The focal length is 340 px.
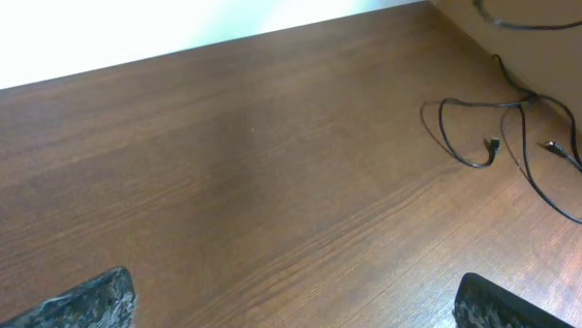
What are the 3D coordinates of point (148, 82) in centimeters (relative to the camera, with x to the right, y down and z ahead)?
(-21.8, -12.5, 52.1)

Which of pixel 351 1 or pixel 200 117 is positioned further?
pixel 351 1

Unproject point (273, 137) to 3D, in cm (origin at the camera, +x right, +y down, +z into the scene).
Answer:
(-2.7, -4.1, 52.2)

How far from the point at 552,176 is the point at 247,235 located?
617mm

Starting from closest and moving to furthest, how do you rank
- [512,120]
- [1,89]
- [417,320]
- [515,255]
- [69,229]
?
[69,229] → [417,320] → [1,89] → [515,255] → [512,120]

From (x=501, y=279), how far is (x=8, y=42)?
2.393ft

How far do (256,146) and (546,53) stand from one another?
0.741 metres

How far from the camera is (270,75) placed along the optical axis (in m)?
0.598

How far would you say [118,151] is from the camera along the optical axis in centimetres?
44.5

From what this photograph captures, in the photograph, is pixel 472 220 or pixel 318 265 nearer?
pixel 318 265

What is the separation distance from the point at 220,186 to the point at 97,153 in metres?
0.161

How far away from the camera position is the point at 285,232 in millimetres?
439

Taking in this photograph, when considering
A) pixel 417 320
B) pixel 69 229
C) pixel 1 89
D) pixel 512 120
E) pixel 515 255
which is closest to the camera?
pixel 69 229

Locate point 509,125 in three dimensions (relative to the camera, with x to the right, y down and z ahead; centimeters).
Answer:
(46.7, -8.2, 69.9)

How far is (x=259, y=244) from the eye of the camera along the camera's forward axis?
422mm

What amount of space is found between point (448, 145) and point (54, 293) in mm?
621

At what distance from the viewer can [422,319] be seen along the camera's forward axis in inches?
16.46

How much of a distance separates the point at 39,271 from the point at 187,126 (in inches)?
9.65

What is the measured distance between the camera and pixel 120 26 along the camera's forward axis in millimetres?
482

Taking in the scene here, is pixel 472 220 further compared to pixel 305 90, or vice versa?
pixel 305 90

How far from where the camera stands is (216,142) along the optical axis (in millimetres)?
491

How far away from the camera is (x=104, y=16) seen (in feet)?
1.504

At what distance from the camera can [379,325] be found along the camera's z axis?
401 mm
